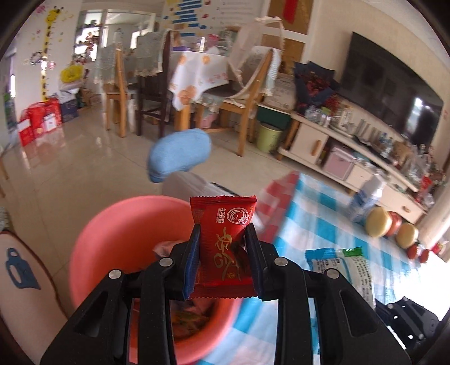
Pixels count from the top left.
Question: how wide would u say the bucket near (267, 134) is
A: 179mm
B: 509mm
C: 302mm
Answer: A

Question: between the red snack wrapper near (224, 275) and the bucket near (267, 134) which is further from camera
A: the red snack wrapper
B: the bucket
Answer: B

